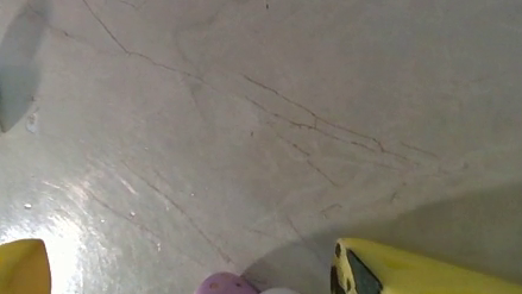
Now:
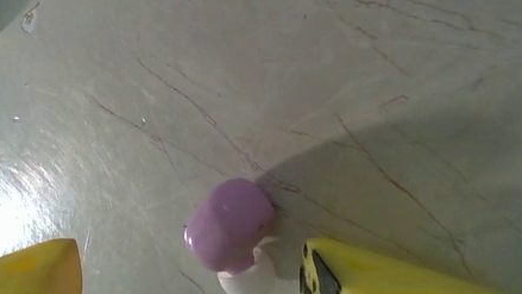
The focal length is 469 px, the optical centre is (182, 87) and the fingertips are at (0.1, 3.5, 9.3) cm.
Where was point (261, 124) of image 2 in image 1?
[227, 222]
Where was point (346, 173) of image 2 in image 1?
[300, 268]
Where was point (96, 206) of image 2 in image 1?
[101, 287]
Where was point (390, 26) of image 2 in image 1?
[319, 145]
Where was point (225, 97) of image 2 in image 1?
[196, 197]
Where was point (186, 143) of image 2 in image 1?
[169, 235]
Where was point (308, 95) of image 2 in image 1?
[262, 200]
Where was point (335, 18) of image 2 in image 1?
[276, 136]
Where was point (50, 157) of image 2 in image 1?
[59, 242]
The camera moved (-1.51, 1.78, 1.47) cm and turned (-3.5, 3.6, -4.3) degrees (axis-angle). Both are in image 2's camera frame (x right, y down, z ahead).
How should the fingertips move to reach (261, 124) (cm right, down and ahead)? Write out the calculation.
In image 1: (227, 222)
Lens distortion: small
With the camera's turn undone = (227, 222) rotated by (3.5, -3.6, 4.3) degrees = (188, 193)
Parallax in x = 188 - 261 = -73 px
Pixels from centre = 188 - 182 = 6 px
Depth = (focal length * move right - pixels from centre * move ahead) / parallax = (469 * (-1.51) - 6 * 1.47) / (-73) = (-708.19 - 8.82) / (-73) = -717.01 / (-73) = 9.8 cm
Right of the camera = (x - centre x) * depth / focal length = (261 - 182) * 9.8 / 469 = 1.7 cm
Down from the camera = (y - centre y) * depth / focal length = (124 - 87) * 9.8 / 469 = 0.8 cm
From the fingertips = (right, down, depth) - fingertips = (1.7, 0.8, 9.8) - (0.1, 3.5, 9.3) = (1.6, -2.7, 0.5) cm
Between the fingers? no
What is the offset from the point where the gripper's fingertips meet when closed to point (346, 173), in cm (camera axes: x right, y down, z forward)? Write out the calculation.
In image 1: (300, 268)
Lens distortion: small
With the camera's turn undone = (300, 268) rotated by (3.5, -3.6, 4.3) degrees = (255, 241)
Parallax in x = 255 - 346 = -91 px
Pixels from centre = 255 - 182 = 73 px
Depth = (focal length * move right - pixels from centre * move ahead) / parallax = (469 * (-1.51) - 73 * 1.47) / (-91) = (-708.19 - 107.31) / (-91) = -815.5 / (-91) = 9.0 cm
Right of the camera = (x - centre x) * depth / focal length = (346 - 182) * 9.0 / 469 = 3.1 cm
Down from the camera = (y - centre y) * depth / focal length = (173 - 87) * 9.0 / 469 = 1.7 cm
From the fingertips = (right, down, depth) - fingertips = (3.1, 1.7, 9.0) - (0.1, 3.5, 9.3) = (3.0, -1.8, -0.3) cm
Between the fingers? maybe
